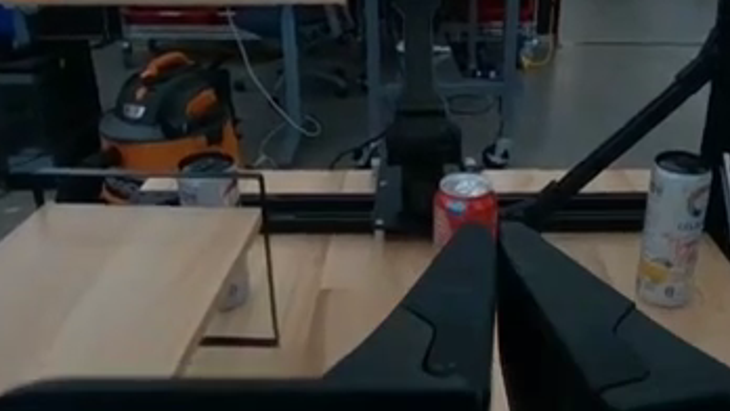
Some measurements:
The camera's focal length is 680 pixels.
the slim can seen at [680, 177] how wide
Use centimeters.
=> The slim can seen at [680, 177]: about 5.4 centimeters.
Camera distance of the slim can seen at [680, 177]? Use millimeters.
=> Maybe 658 millimeters.
